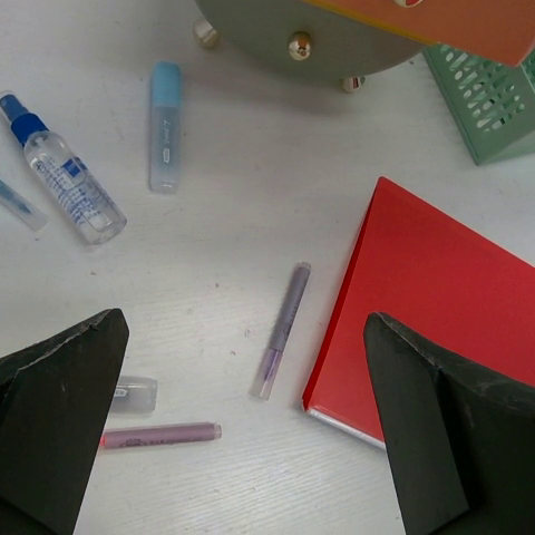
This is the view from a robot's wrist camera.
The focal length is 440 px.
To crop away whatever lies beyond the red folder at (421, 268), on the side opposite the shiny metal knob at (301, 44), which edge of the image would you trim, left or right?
Right.
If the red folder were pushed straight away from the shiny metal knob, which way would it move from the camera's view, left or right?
Right.
